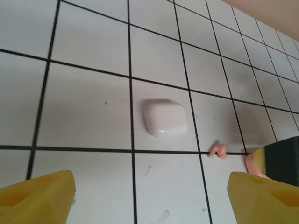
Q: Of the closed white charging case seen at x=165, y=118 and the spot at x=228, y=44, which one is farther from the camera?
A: It's the spot at x=228, y=44.
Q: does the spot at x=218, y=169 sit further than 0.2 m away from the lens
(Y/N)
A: Y
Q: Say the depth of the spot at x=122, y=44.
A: Approximately 0.267 m.
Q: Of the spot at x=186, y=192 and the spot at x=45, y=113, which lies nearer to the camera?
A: The spot at x=45, y=113 is closest.
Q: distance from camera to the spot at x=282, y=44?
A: About 0.559 m.
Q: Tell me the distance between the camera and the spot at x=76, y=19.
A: Around 0.247 m.
